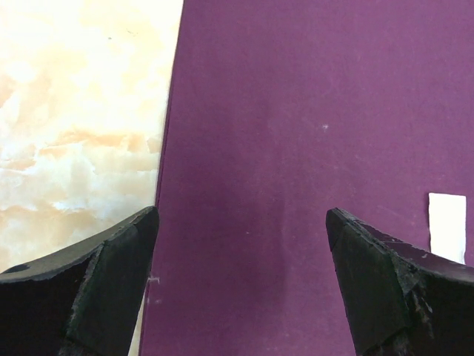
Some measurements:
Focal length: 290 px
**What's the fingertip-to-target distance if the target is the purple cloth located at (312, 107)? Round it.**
10 cm.

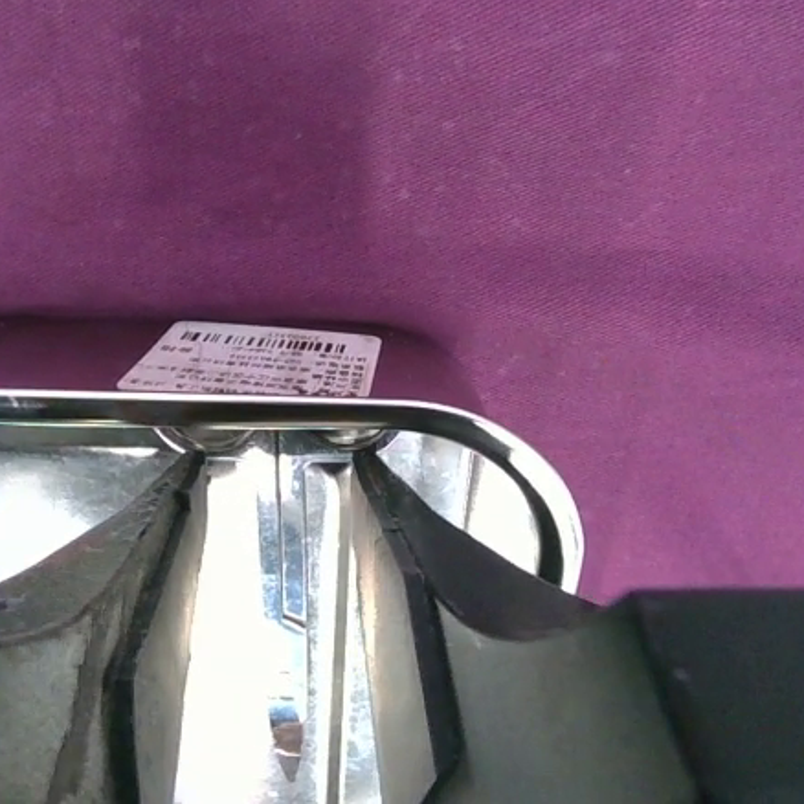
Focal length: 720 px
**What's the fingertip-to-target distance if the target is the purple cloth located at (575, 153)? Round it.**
8 cm.

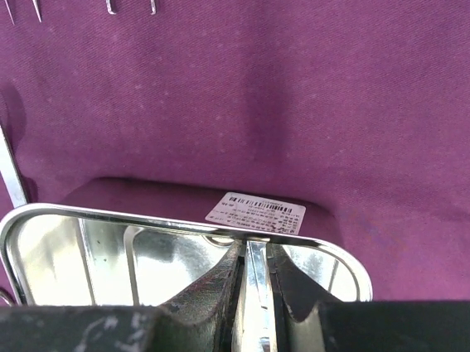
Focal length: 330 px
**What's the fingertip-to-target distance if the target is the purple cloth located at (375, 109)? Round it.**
8 cm.

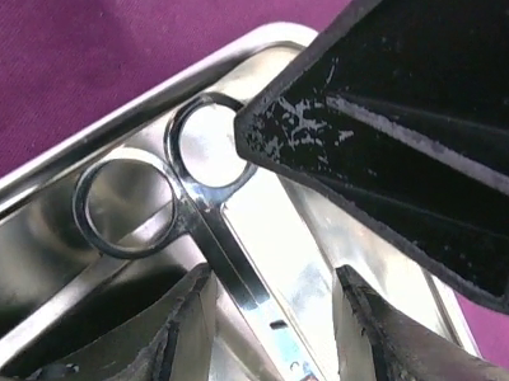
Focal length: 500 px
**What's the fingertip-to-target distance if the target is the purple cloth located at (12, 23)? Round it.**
10 cm.

